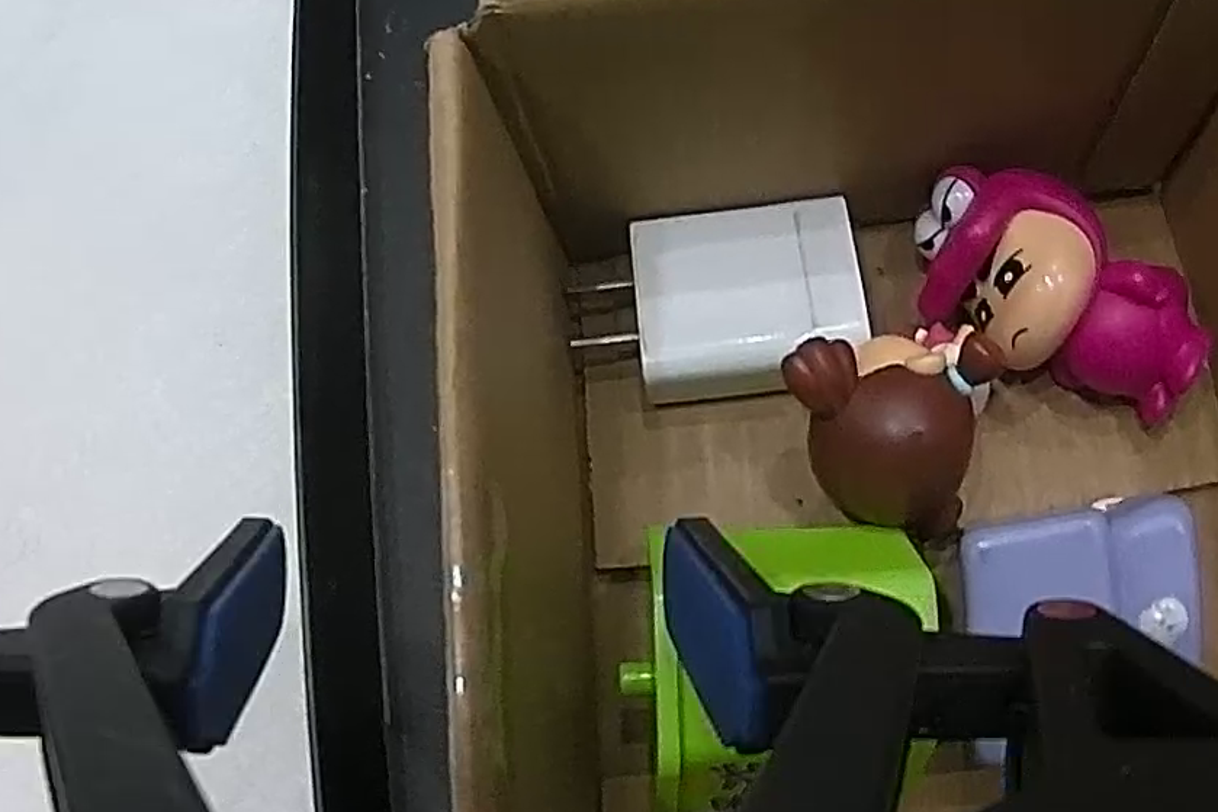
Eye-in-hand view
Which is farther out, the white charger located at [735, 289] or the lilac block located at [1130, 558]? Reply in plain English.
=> Comparing the white charger located at [735, 289] with the lilac block located at [1130, 558], the object at greater depth is the white charger.
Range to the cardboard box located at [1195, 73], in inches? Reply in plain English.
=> The cardboard box located at [1195, 73] is at a depth of 6.4 inches.
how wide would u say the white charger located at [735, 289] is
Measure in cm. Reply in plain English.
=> In reality, the white charger located at [735, 289] is 4.4 centimeters wide.
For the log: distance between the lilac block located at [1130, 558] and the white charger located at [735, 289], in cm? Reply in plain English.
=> Between the lilac block located at [1130, 558] and the white charger located at [735, 289], the distance is 9.0 centimeters.
